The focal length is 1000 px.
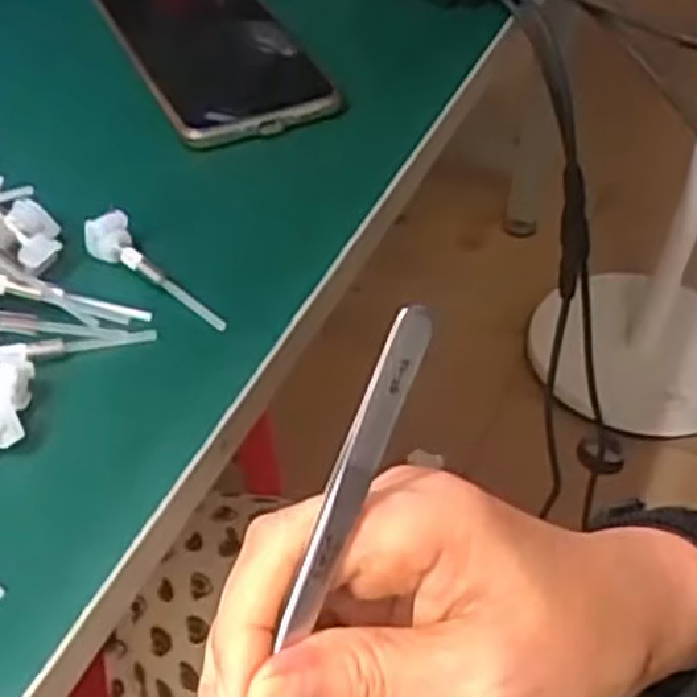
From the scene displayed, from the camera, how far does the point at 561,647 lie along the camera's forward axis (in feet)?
0.79

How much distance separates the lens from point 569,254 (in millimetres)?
584

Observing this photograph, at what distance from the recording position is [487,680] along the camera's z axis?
0.23 m

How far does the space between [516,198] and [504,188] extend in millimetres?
31

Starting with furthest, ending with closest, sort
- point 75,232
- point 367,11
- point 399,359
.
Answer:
point 367,11 > point 75,232 > point 399,359

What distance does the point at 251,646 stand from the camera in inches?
8.93

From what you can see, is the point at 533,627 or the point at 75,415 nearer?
the point at 533,627

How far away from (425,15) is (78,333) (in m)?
0.27

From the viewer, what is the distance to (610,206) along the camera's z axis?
70.83 inches

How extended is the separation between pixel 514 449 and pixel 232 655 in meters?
1.18

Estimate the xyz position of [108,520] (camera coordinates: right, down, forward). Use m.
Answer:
(-0.074, 0.053, 0.302)

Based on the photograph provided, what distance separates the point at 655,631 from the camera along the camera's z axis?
0.27 meters

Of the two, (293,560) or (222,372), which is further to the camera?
(222,372)

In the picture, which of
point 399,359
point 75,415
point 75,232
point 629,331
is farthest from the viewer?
point 629,331

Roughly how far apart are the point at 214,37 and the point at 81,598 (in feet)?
1.96

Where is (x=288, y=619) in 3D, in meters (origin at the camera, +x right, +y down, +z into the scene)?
(-0.014, 0.064, 0.231)

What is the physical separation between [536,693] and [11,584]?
15.0 centimetres

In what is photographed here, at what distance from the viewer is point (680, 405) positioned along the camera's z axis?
4.104 ft

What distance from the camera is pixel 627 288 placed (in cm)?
131.2

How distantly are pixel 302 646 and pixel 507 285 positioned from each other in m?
1.31

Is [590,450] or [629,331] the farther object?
[629,331]

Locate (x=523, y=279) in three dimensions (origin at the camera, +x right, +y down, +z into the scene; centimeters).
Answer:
(26.5, -10.5, 152.7)

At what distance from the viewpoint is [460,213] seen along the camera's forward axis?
1.42 meters
